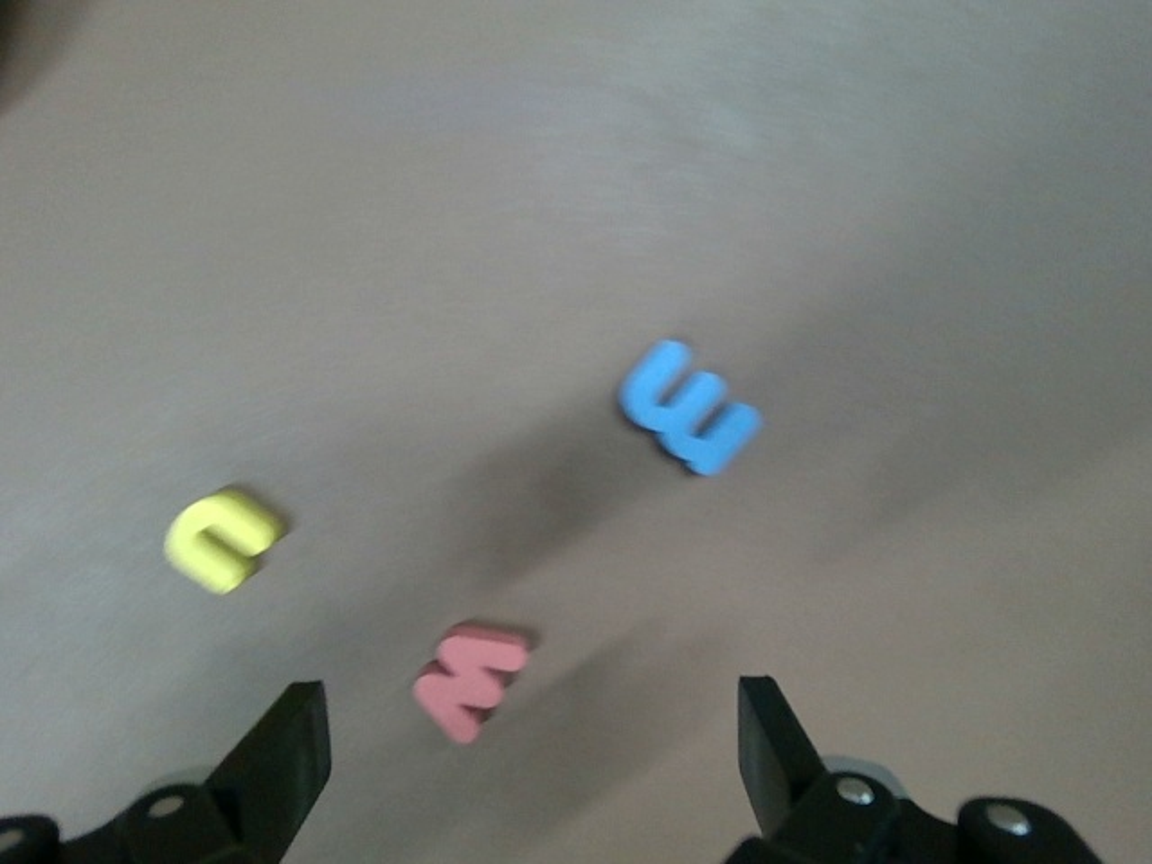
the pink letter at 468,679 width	1 inch.
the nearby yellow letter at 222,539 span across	1 inch.
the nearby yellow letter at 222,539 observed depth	8 inches.
